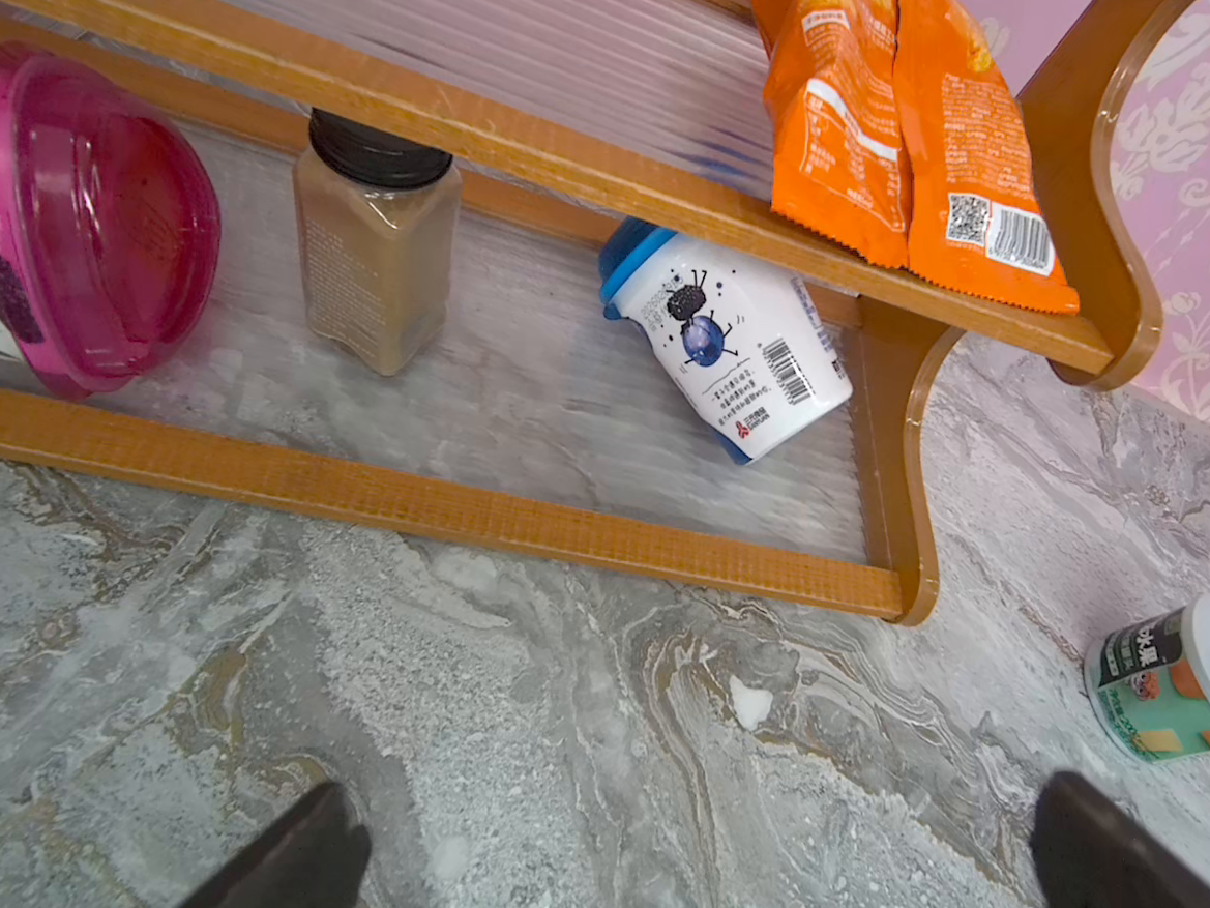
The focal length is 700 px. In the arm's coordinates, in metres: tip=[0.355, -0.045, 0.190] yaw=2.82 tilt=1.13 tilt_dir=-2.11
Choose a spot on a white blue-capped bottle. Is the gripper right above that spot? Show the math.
White blue-capped bottle: at (734, 344)
Where the gripper would land: (469, 885)
Offset right in the image ≈ 0.065 m
Offset up in the image ≈ 0.183 m
Image right, in the arm's axes = (cos(yaw), sin(yaw)) = (cos(2.82), sin(2.82)) = (-0.949, 0.316)
Image up, in the arm's axes = (-sin(yaw), cos(yaw)) = (-0.316, -0.949)
Move = offset right * image right + offset up * image up = 0.065 * (-0.949, 0.316) + 0.183 * (-0.316, -0.949) = (-0.120, -0.153) m
Target = tip + move = (0.355, -0.045) + (-0.120, -0.153) = (0.235, -0.198) m
Length of the move = sqrt((-0.120)^2 + (-0.153)^2) = 0.194 m
Lined up (within 0.02 m)? 0.194 >= 0.02, so no
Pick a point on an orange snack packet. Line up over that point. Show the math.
Orange snack packet: at (887, 103)
Where the gripper would land: (469, 885)
Offset right in the image ≈ 0.067 m
Offset up in the image ≈ 0.197 m
Image right, in the arm's axes = (cos(yaw), sin(yaw)) = (cos(2.82), sin(2.82)) = (-0.949, 0.316)
Image up, in the arm's axes = (-sin(yaw), cos(yaw)) = (-0.316, -0.949)
Move = offset right * image right + offset up * image up = 0.067 * (-0.949, 0.316) + 0.197 * (-0.316, -0.949) = (-0.126, -0.166) m
Target = tip + move = (0.355, -0.045) + (-0.126, -0.166) = (0.229, -0.211) m
Length of the move = sqrt((-0.126)^2 + (-0.166)^2) = 0.208 m
Already lined up (within 0.02 m)? 0.208 >= 0.02, so no
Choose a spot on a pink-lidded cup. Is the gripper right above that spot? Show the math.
Pink-lidded cup: at (92, 224)
Where the gripper would land: (469, 885)
Offset right in the image ≈ -0.148 m
Offset up in the image ≈ 0.146 m
Image right, in the arm's axes = (cos(yaw), sin(yaw)) = (cos(2.82), sin(2.82)) = (-0.949, 0.316)
Image up, in the arm's axes = (-sin(yaw), cos(yaw)) = (-0.316, -0.949)
Move = offset right * image right + offset up * image up = -0.148 * (-0.949, 0.316) + 0.146 * (-0.316, -0.949) = (0.094, -0.185) m
Target = tip + move = (0.355, -0.045) + (0.094, -0.185) = (0.449, -0.230) m
Length of the move = sqrt(0.094^2 + (-0.185)^2) = 0.208 m
Lined up (within 0.02 m)? 0.208 >= 0.02, so no
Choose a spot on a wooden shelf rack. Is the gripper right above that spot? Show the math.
Wooden shelf rack: at (358, 493)
Where the gripper would land: (469, 885)
Offset right in the image ≈ -0.064 m
Offset up in the image ≈ 0.114 m
Image right, in the arm's axes = (cos(yaw), sin(yaw)) = (cos(2.82), sin(2.82)) = (-0.949, 0.316)
Image up, in the arm's axes = (-sin(yaw), cos(yaw)) = (-0.316, -0.949)
Move = offset right * image right + offset up * image up = -0.064 * (-0.949, 0.316) + 0.114 * (-0.316, -0.949) = (0.025, -0.128) m
Target = tip + move = (0.355, -0.045) + (0.025, -0.128) = (0.380, -0.173) m
Length of the move = sqrt(0.025^2 + (-0.128)^2) = 0.130 m
Lined up (within 0.02 m)? 0.130 >= 0.02, so no
